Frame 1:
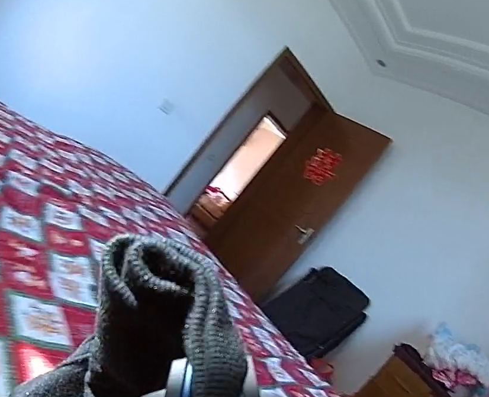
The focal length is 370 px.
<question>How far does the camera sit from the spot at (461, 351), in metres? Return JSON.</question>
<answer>{"estimate_m": 1.48}</answer>
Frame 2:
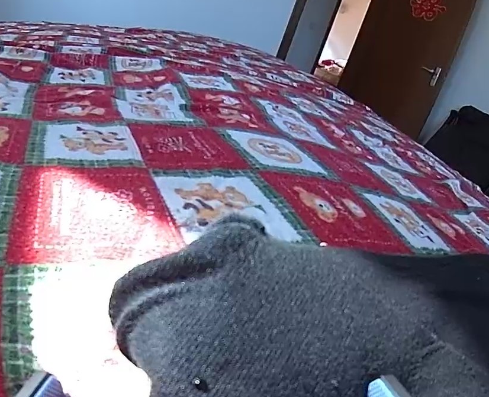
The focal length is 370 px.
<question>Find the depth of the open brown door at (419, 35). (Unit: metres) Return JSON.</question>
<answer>{"estimate_m": 2.34}</answer>
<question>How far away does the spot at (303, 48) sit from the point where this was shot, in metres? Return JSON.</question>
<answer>{"estimate_m": 4.27}</answer>
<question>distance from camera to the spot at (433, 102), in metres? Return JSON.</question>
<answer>{"estimate_m": 2.30}</answer>
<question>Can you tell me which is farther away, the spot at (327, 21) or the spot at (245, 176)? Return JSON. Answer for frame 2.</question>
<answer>{"estimate": "spot at (327, 21)"}</answer>
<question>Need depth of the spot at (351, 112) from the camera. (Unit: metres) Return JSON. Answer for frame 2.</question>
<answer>{"estimate_m": 0.82}</answer>
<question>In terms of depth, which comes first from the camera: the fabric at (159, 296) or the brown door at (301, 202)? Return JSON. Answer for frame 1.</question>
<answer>{"estimate": "fabric"}</answer>
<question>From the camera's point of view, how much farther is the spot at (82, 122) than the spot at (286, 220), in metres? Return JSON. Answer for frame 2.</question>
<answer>{"estimate_m": 0.06}</answer>
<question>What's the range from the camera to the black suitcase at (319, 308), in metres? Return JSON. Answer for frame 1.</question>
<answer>{"estimate_m": 2.46}</answer>
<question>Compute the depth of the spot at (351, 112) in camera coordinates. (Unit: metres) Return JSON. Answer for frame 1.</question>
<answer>{"estimate_m": 3.28}</answer>
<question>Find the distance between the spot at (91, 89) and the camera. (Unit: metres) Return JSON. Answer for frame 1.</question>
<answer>{"estimate_m": 2.19}</answer>
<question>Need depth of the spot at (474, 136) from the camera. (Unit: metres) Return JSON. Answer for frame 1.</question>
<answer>{"estimate_m": 2.49}</answer>
